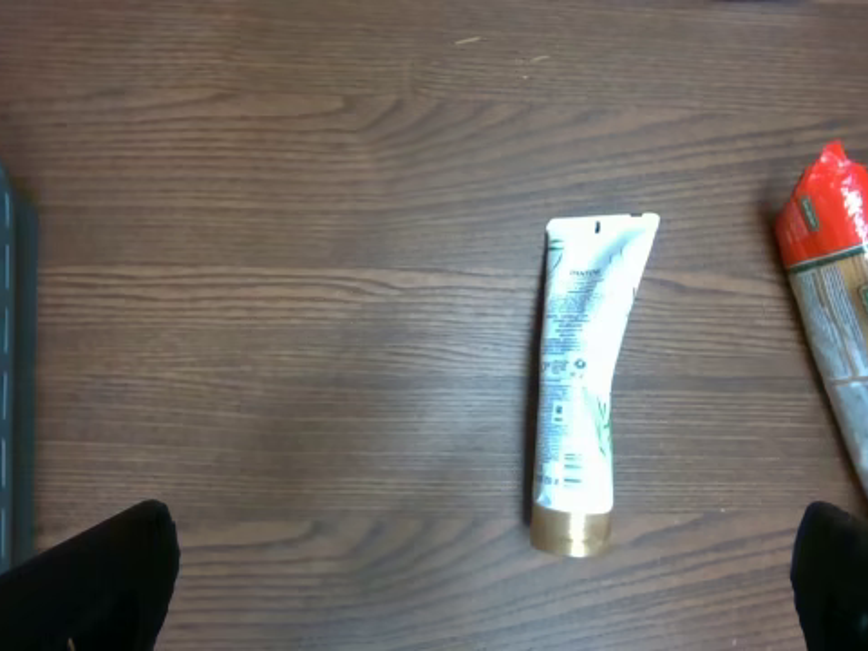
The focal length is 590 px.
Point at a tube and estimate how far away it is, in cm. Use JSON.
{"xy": [599, 245], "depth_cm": 37.3}
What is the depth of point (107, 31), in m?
0.395
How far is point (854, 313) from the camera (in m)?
0.376
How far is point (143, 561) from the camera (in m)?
0.087
